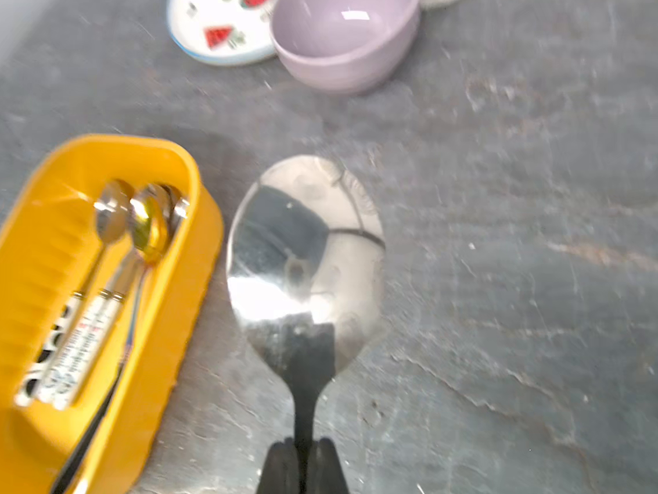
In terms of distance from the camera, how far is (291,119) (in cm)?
34.1

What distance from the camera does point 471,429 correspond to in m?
0.23

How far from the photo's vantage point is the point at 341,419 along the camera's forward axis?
9.67 inches

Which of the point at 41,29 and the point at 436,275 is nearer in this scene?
the point at 436,275

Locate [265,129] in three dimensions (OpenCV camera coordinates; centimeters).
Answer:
(-5.9, -9.9, 34.4)

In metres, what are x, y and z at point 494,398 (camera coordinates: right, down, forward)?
(0.093, 0.080, 0.233)

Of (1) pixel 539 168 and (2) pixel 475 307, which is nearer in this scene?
(2) pixel 475 307

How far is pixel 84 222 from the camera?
0.34 meters

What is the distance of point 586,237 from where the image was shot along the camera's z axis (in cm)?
25.3

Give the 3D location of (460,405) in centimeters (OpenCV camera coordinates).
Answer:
(7.5, 8.5, 23.5)

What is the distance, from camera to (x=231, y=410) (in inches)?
10.30

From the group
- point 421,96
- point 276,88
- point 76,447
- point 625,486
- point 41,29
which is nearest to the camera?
point 625,486

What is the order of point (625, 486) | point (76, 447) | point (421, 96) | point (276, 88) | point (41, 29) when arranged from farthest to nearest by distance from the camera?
1. point (41, 29)
2. point (276, 88)
3. point (421, 96)
4. point (76, 447)
5. point (625, 486)

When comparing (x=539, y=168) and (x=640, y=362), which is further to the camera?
(x=539, y=168)

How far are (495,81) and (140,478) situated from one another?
371 millimetres

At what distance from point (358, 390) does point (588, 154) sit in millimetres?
210

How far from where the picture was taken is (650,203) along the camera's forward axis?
9.92 inches

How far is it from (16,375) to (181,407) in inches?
5.86

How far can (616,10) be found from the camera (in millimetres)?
305

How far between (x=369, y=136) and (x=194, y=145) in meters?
0.17

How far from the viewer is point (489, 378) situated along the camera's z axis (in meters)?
0.24

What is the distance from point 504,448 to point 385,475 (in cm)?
6.6

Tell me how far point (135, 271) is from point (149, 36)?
0.28m
